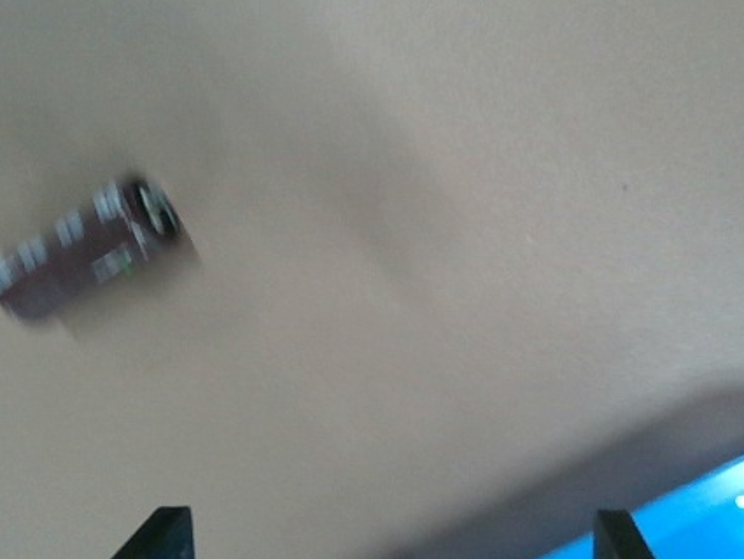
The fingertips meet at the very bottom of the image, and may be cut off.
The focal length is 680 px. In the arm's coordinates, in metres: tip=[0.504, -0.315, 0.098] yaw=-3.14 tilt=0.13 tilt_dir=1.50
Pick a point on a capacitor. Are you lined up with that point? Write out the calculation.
Capacitor: at (128, 225)
Spot straight below the gripper: (412, 389)
Gap right in the image ≈ -0.096 m
Gap up in the image ≈ 0.069 m
Image right, in the arm's axes = (cos(yaw), sin(yaw)) = (cos(-3.14), sin(-3.14)) = (-1.000, -0.002)
Image up, in the arm's axes = (-sin(yaw), cos(yaw)) = (0.002, -1.000)
Move = gap right × image right + gap up × image up = -0.096 × (-1.000, -0.002) + 0.069 × (0.002, -1.000) = (0.096, -0.069) m
New position = tip + move = (0.504, -0.315) + (0.096, -0.069) = (0.600, -0.384) m
Distance to move = √(0.096² + (-0.069)²) = 0.118 m
Lined up (within 0.02 m)? 0.118 ≥ 0.02, so no
